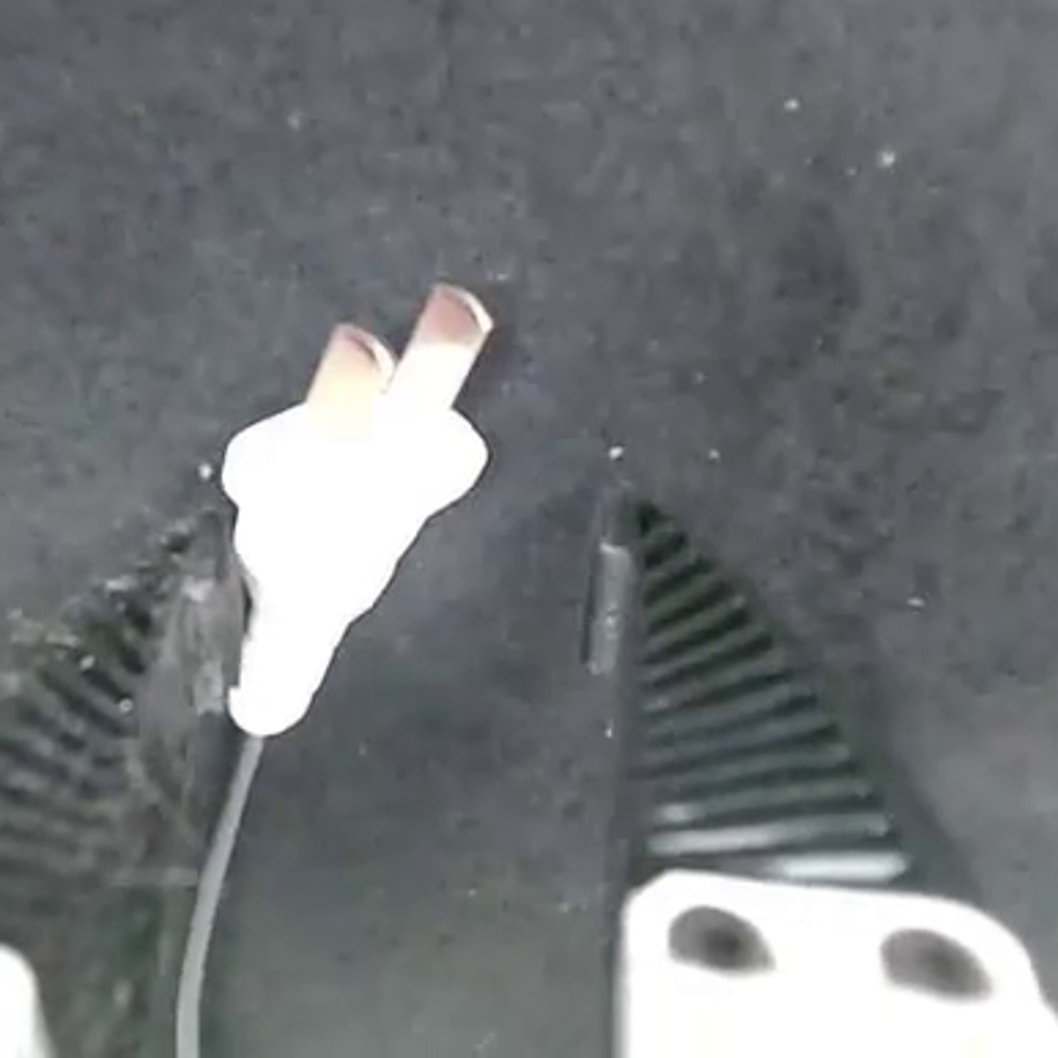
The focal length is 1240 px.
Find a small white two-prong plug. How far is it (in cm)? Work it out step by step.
Location: (333, 497)
Endpoints: (246, 428), (407, 548)
Apparent size = sqrt((407 - 246)^2 + (548 - 428)^2) = 201 px
Physical size ≈ 2.0 cm
Depth = focal length * physical size / apparent size = 1240 * 2.0 / 201 = 12.3 cm
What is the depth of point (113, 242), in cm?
11.1
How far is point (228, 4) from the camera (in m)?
0.103
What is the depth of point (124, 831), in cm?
8.8
